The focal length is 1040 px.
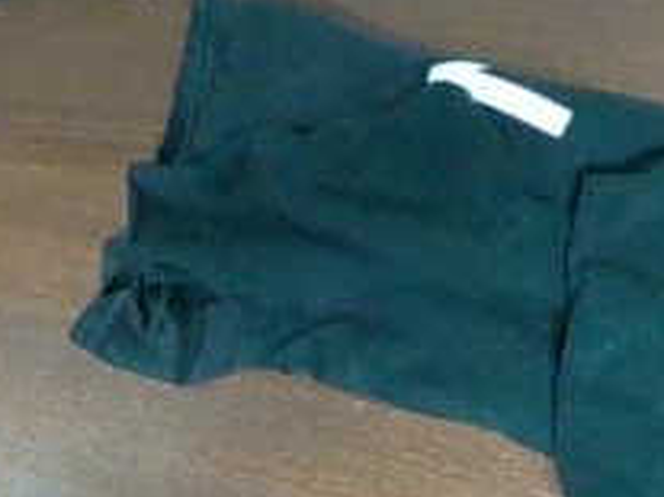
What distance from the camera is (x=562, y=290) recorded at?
0.502 metres

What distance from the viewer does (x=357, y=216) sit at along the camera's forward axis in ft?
1.773

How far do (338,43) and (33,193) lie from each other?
22.2 centimetres

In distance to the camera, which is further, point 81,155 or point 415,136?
point 81,155

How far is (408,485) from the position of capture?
505mm

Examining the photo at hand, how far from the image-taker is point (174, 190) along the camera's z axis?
556 millimetres

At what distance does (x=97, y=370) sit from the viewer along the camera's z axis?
0.598 m

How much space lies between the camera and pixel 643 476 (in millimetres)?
436

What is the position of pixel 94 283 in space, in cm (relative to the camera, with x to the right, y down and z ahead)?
(-14.3, 2.2, 62.4)

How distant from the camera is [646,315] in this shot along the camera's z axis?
46.3cm

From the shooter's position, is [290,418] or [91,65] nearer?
[290,418]

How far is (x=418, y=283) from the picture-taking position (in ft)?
1.735

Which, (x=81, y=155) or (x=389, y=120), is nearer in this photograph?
(x=389, y=120)

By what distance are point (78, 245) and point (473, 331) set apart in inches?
10.34

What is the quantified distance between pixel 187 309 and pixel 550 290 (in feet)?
0.635

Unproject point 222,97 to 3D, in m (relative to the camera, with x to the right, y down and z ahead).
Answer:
(-0.065, -0.088, 0.620)

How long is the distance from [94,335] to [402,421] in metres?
0.172

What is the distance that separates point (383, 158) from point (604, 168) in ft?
0.365

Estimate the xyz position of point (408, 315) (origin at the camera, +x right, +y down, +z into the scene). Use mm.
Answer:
(39, 35, 530)

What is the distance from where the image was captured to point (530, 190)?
0.529m

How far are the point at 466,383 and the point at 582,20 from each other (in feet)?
0.710
